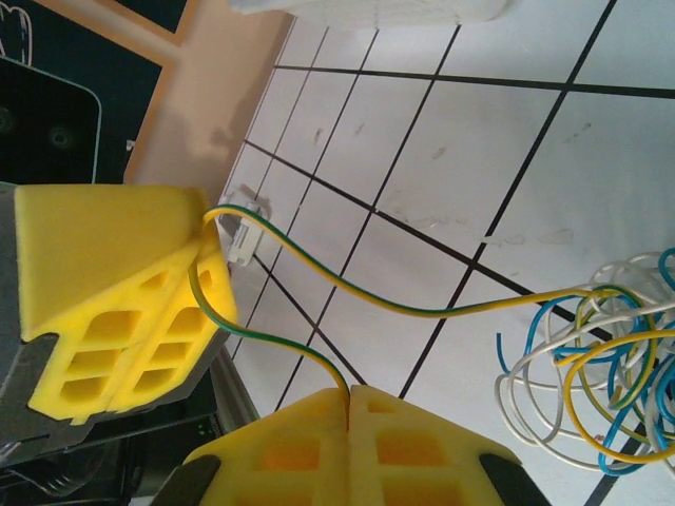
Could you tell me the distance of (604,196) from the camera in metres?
0.180

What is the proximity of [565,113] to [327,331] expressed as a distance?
204 millimetres

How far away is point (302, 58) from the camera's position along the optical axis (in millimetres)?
465

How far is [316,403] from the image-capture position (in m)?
0.082

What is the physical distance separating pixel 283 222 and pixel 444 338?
0.736 feet

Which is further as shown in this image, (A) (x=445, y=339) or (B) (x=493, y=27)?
(B) (x=493, y=27)

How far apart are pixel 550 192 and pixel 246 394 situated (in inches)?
11.89

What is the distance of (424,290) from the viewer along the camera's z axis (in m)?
0.247

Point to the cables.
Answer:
(601, 385)

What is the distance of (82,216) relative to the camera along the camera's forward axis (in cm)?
8.4

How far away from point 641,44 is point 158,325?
0.226 m

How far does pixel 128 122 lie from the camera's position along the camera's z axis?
54.4cm

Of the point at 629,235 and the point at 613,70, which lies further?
the point at 613,70

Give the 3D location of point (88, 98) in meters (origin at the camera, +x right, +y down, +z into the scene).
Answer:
(-0.098, -0.062, 0.162)

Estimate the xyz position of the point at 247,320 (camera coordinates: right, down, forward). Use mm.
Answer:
(-89, 63, 413)

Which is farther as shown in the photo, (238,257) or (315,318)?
(238,257)

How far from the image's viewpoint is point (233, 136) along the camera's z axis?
0.613 meters

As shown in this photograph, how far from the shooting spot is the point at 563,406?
17.2cm
